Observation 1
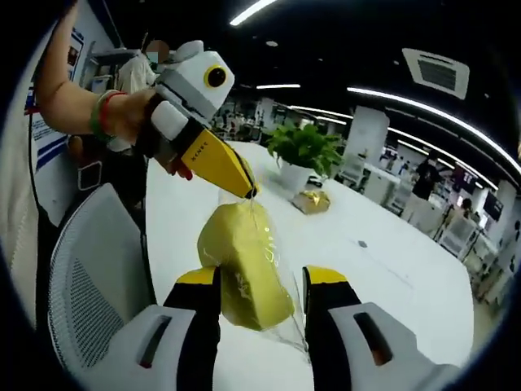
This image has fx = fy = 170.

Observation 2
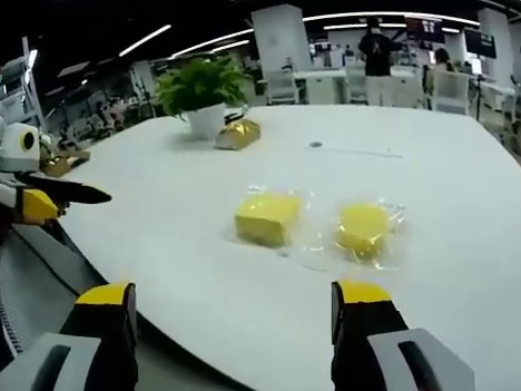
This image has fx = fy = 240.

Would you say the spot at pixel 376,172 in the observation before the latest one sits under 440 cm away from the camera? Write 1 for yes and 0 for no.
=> 1
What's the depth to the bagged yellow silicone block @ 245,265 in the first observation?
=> 9.0 cm
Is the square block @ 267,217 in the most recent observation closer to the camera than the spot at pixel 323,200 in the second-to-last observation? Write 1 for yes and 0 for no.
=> 1
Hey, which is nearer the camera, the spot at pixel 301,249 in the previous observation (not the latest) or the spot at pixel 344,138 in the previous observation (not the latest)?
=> the spot at pixel 301,249 in the previous observation (not the latest)
